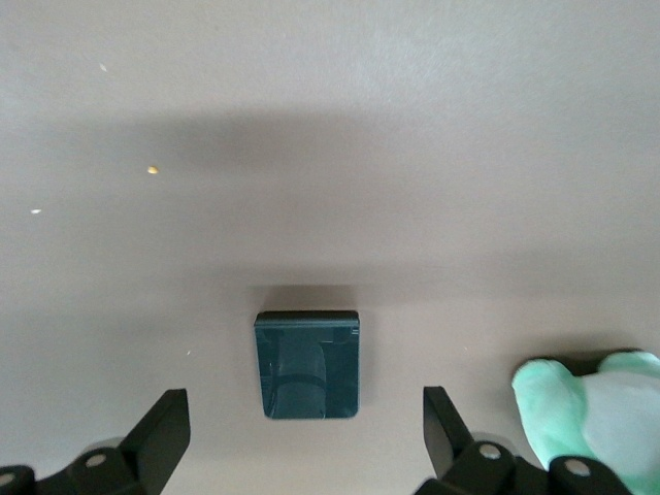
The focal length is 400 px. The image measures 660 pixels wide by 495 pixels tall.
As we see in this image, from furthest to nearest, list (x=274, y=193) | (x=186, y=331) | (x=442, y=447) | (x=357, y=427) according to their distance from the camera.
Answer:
(x=357, y=427), (x=186, y=331), (x=274, y=193), (x=442, y=447)

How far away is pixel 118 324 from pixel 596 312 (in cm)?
33.5

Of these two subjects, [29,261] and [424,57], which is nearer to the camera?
[424,57]

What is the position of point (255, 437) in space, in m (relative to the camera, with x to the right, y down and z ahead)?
(-0.061, 0.150, 0.316)

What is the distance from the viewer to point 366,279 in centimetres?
26.8

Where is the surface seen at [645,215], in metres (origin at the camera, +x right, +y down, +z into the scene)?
(0.198, -0.022, 0.251)

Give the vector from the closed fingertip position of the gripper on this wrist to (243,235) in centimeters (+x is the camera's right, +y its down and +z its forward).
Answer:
(-4.6, -6.8, 9.3)

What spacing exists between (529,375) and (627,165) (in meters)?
0.15

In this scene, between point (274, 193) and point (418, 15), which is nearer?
point (418, 15)

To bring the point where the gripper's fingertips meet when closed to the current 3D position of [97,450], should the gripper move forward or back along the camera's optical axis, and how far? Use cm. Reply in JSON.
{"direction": "back", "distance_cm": 5.7}

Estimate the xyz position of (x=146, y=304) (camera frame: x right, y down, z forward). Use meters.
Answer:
(-0.128, 0.038, 0.274)

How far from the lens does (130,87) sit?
226 mm

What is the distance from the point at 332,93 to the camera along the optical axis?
227mm

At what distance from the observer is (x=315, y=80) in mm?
225

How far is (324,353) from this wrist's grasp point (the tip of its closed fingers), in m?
0.11

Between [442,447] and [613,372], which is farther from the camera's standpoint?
[613,372]

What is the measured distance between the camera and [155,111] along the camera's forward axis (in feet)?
0.76

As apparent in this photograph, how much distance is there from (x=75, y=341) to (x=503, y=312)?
0.30 meters

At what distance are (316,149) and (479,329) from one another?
0.549ft

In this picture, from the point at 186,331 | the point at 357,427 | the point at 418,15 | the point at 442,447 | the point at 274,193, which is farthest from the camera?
the point at 357,427

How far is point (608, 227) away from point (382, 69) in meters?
0.18

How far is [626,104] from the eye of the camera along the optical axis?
0.749ft

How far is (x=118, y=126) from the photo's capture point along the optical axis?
0.23 m

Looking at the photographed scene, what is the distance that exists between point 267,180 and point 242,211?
2.6 cm

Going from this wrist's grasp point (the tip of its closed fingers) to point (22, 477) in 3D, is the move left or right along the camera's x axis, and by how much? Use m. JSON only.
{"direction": "left", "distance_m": 0.064}

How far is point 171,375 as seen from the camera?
0.968ft

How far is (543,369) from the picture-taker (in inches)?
10.84
